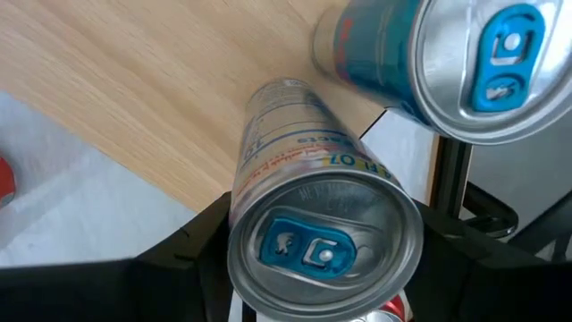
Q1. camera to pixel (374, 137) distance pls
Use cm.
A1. 26.5 cm

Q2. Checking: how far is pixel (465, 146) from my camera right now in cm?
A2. 26.4 cm

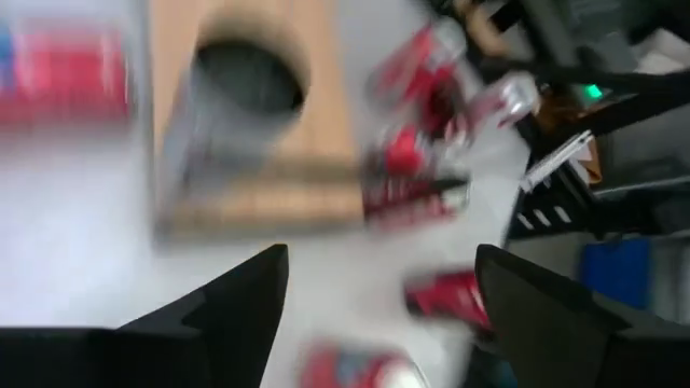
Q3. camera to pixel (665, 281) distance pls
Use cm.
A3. 205.9 cm

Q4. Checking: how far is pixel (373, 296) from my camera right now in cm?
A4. 40.7 cm

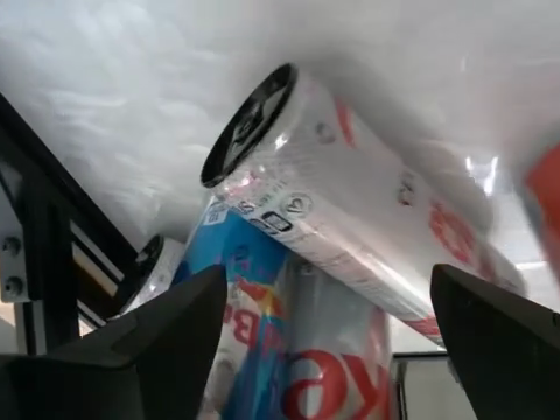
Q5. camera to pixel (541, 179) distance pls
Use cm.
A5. 15.5 cm

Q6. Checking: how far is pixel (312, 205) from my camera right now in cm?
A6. 12.9 cm

